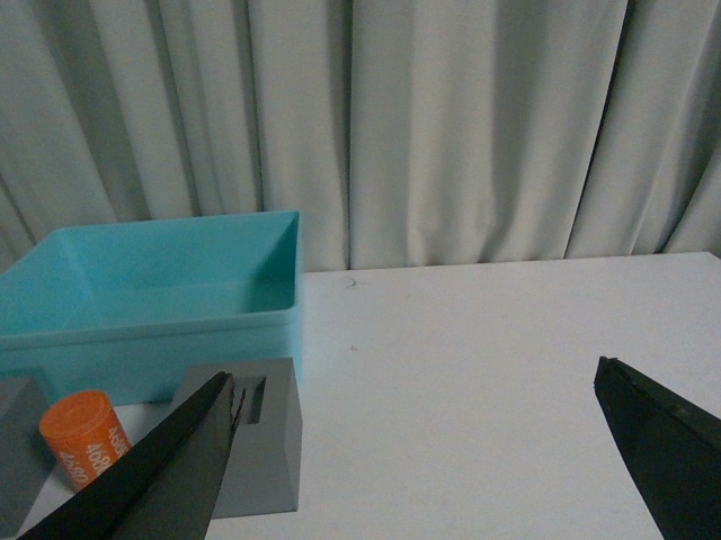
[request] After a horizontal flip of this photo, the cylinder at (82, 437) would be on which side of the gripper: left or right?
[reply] Right.
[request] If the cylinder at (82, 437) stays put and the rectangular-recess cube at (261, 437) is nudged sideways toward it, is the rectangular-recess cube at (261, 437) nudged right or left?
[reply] Left.
